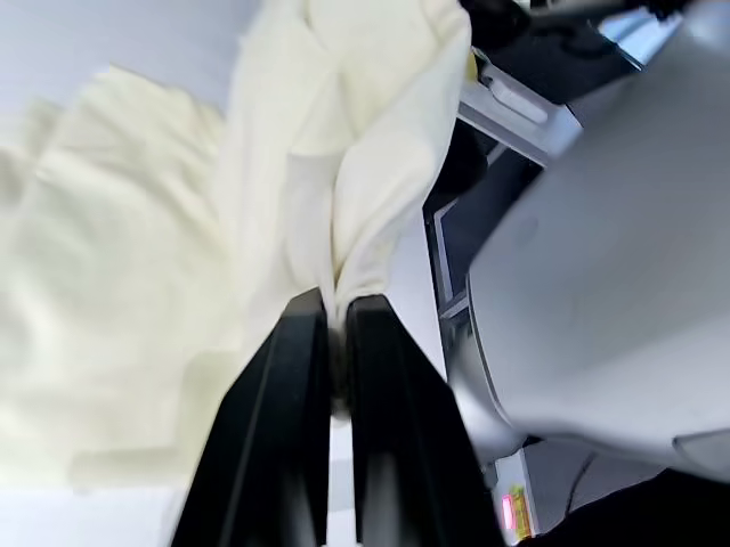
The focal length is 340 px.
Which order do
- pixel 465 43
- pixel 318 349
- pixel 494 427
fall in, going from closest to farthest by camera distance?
pixel 318 349 < pixel 465 43 < pixel 494 427

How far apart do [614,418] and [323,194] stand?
0.569 feet

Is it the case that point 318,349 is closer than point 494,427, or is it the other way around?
point 318,349

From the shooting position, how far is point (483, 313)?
25.7 centimetres

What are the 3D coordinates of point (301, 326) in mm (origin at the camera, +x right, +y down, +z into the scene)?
(-13, 8, 71)

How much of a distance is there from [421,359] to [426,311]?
0.734 feet

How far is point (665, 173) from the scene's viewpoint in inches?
6.38

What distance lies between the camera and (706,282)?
0.14 meters

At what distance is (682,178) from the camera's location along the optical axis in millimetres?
155

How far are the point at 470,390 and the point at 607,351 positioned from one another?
115mm

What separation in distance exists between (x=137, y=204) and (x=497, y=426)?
30.2 cm

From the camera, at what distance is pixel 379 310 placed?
0.254ft

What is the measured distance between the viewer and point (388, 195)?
90 millimetres

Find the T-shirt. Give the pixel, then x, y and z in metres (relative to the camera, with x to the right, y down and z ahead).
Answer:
(332,171), at (-0.010, -0.036, 0.106)

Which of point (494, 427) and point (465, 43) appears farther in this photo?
point (494, 427)

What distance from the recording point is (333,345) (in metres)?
0.08

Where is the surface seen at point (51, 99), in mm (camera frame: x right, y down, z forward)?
(-228, -138, 248)

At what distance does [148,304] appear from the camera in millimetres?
198
